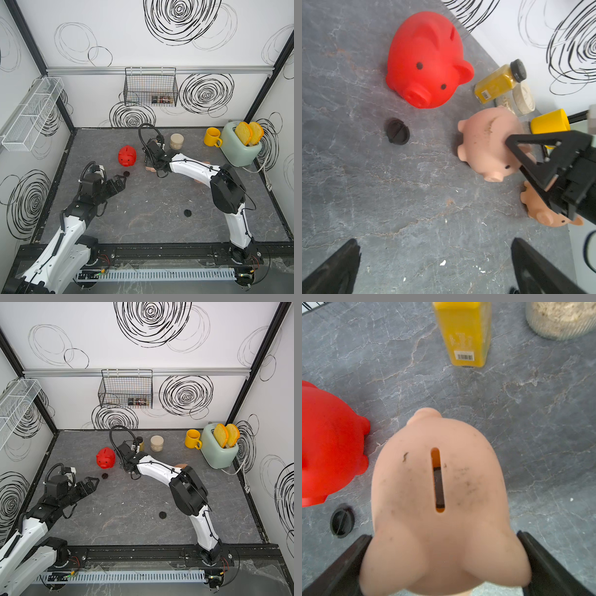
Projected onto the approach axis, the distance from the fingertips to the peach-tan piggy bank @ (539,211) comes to 0.221 m.
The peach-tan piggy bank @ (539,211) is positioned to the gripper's right.
